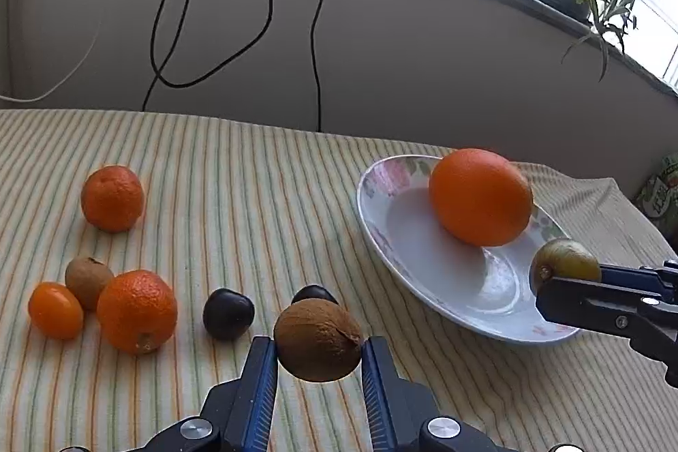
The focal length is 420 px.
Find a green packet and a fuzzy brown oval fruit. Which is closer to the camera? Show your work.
Green packet: at (669, 196), depth ≈ 66.4 cm
Fuzzy brown oval fruit: at (319, 339), depth ≈ 11.3 cm
Comparison: 11.3 < 66.4
Closer: fuzzy brown oval fruit
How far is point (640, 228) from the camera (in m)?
0.410
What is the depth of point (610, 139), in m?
0.630
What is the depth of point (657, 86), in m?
0.556
